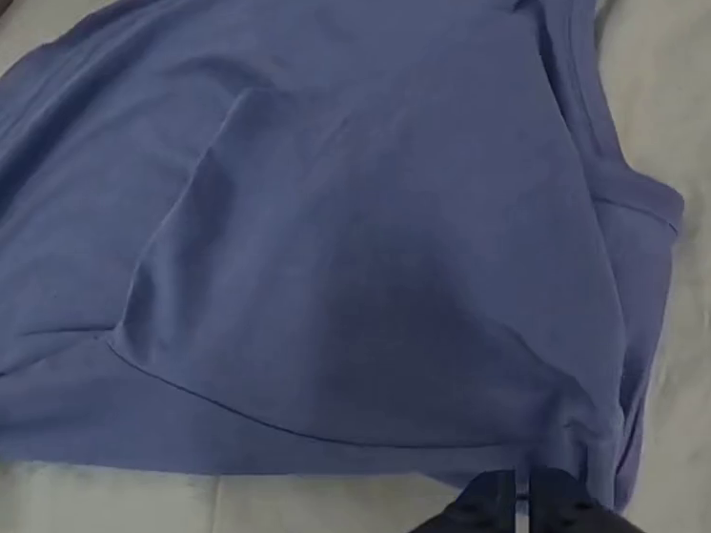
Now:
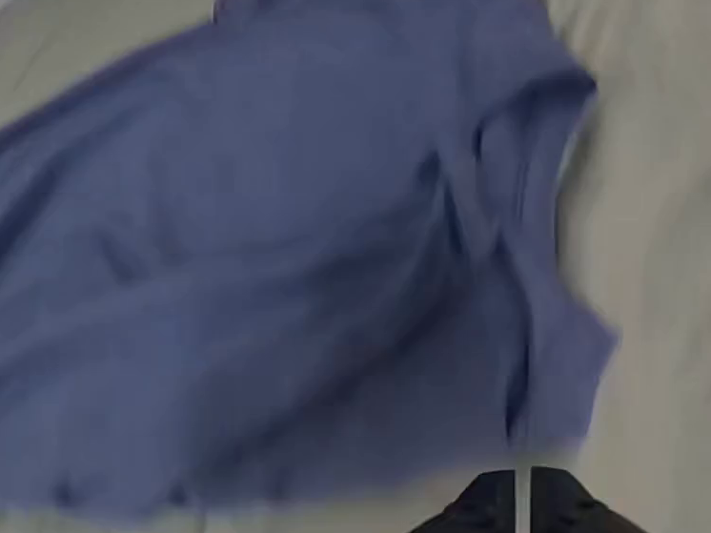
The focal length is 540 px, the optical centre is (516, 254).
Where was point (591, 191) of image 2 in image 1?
[620, 16]
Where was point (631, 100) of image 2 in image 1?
out of view
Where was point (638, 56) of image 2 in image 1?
out of view
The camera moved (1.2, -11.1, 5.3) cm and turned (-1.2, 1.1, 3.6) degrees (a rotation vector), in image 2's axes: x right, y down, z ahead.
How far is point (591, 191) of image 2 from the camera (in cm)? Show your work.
Match in image 1: (620, 16)
Lens distortion: too large to triangulate
Depth by eye ≈ 21.6 cm
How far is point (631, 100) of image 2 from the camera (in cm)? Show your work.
Match in image 1: out of view, so can't triangulate
Depth by eye ≈ 23.7 cm
